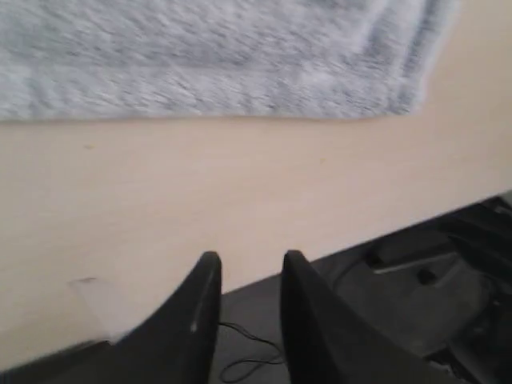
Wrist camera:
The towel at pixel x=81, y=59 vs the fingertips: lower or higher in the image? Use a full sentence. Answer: In the image, the towel at pixel x=81, y=59 appears higher than the fingertips.
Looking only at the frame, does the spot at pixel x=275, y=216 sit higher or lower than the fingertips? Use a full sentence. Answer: The spot at pixel x=275, y=216 is higher in the frame.
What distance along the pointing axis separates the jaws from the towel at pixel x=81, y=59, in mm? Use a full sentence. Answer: Counting only the direction the gripper points, the towel at pixel x=81, y=59 is ahead of the jaw tips by 54mm.
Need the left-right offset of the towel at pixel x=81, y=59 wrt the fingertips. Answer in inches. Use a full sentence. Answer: The lateral shift required before the jaws line up with the towel at pixel x=81, y=59 is 2.5in to the left.
